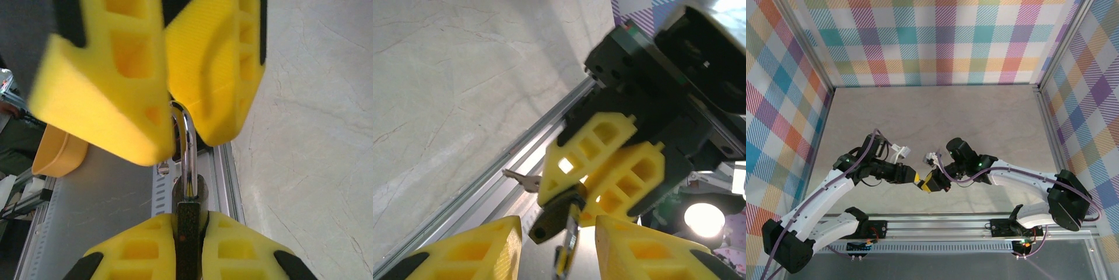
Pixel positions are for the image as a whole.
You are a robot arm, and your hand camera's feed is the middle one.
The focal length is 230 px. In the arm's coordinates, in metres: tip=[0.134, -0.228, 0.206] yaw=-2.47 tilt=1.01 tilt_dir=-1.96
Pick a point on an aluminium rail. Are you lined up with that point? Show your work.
Aluminium rail: at (483, 181)
Where the gripper would land, going straight down: (558, 227)
Offset right in the image ≈ 0.108 m, after correcting for the viewing angle (in raw pixels, the point is left of the landing spot)
Offset up in the image ≈ -0.021 m, after correcting for the viewing angle (in raw pixels, the point is above the landing spot)
Image right, in the arm's axes = (cos(yaw), sin(yaw)) = (cos(-2.47), sin(-2.47)) = (-0.783, -0.622)
Image up, in the arm's axes = (-sin(yaw), cos(yaw)) = (0.622, -0.783)
Move = offset right * image right + offset up * image up = 0.108 * (-0.783, -0.622) + (-0.021) * (0.622, -0.783) = (-0.098, -0.051) m
Goal = tip + move = (0.134, -0.228) + (-0.098, -0.051) = (0.036, -0.279) m
Distance to move = sqrt((-0.098)^2 + (-0.051)^2) = 0.110 m
Lined up (within 0.02 m)? 0.110 >= 0.02, so no
